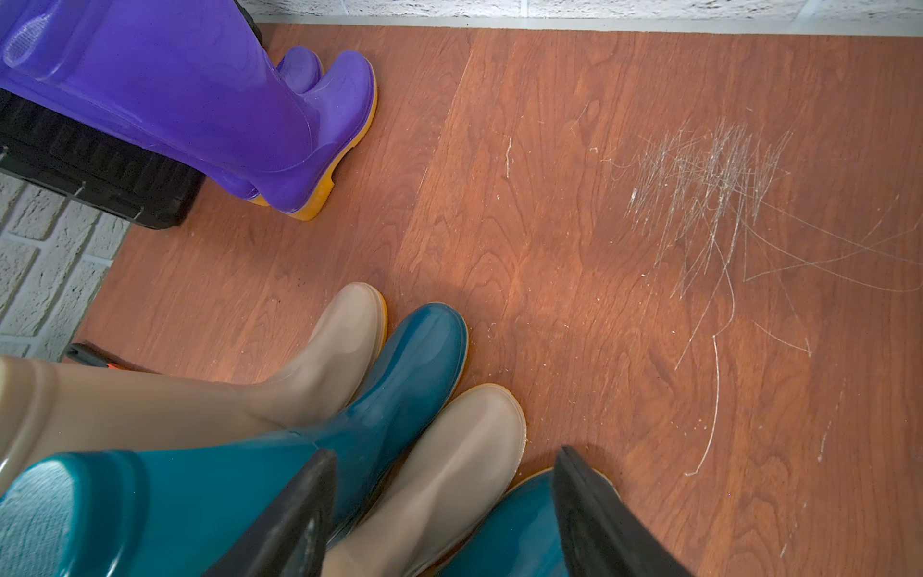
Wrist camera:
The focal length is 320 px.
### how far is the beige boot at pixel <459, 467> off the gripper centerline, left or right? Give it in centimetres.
right 1.1 cm

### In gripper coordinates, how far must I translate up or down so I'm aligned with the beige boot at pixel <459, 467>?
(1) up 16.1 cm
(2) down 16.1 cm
(2) down 16.1 cm

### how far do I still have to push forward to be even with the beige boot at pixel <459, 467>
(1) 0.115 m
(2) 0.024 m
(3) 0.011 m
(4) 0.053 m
(1) 0.115 m

